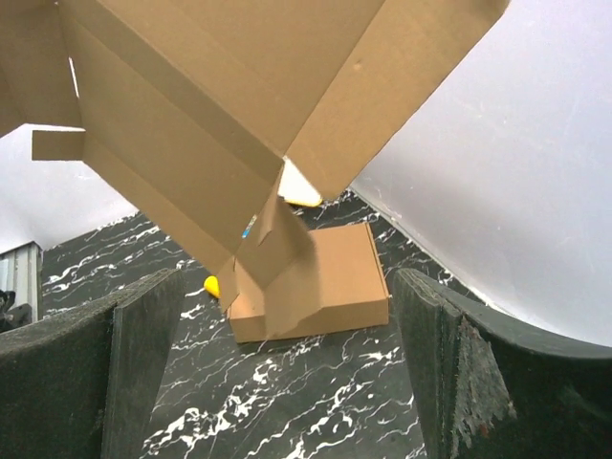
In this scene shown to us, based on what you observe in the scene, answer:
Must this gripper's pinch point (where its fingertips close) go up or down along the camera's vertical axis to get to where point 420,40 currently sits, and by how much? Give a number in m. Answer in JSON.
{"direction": "up", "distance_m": 0.114}

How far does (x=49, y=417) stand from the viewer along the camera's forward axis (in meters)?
0.070

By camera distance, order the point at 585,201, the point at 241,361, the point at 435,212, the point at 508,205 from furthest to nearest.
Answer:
1. the point at 435,212
2. the point at 241,361
3. the point at 508,205
4. the point at 585,201

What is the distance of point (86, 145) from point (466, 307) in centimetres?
54.0

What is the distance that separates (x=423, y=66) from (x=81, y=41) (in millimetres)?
344

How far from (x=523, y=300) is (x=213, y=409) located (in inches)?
20.21

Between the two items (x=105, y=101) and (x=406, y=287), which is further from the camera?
(x=105, y=101)

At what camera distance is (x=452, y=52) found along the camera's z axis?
18.2 centimetres

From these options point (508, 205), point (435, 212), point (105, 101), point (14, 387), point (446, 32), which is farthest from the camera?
point (435, 212)

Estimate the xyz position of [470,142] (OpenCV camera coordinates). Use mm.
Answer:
(251, -139, 571)

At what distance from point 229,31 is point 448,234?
21.84 inches

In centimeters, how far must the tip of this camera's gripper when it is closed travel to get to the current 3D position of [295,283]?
21.7

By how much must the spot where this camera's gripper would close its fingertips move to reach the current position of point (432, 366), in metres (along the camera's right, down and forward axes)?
(0.045, 0.022, -0.041)

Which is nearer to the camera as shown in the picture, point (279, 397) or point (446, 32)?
point (446, 32)

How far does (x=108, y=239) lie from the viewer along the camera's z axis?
88.7 centimetres

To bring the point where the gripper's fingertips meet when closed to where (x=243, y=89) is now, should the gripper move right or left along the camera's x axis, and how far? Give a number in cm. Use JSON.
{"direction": "left", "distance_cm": 4.0}

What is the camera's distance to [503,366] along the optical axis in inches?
2.83

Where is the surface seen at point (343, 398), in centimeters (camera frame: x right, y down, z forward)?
(5.4, 24.2, 54.9)

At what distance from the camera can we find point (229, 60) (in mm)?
278

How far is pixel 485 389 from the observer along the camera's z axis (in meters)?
0.079

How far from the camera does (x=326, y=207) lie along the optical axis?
2.861ft

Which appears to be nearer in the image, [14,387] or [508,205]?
[14,387]

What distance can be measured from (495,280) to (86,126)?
655mm

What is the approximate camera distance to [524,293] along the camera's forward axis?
59.1cm

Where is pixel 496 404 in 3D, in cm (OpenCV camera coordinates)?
(3.8, 3.4, 7.4)

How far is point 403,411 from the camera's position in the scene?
52.4cm

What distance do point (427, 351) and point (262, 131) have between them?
0.232 meters
